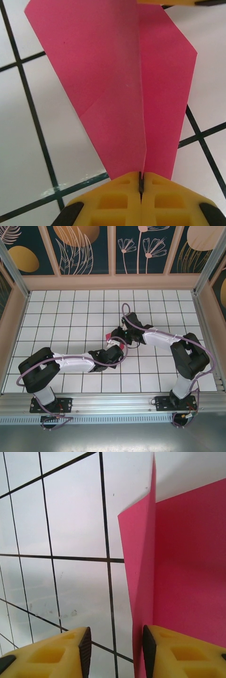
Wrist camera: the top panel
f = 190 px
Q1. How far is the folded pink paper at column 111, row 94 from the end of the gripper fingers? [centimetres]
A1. 6.4 cm in a straight line.

